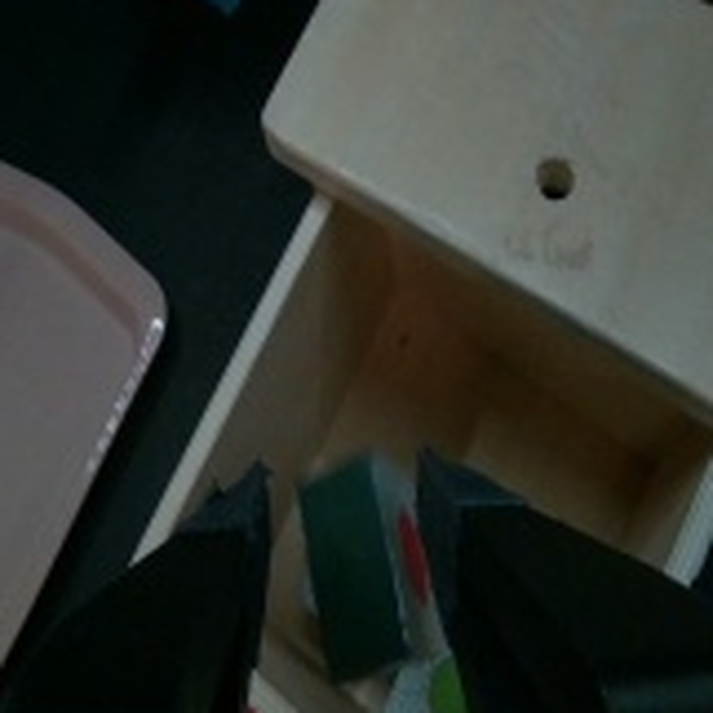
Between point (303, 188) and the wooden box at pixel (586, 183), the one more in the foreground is the wooden box at pixel (586, 183).
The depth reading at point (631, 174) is 16 cm.
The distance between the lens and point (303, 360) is 20 cm.
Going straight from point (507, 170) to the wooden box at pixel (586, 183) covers 2 cm.
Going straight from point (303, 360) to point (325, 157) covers 5 cm.
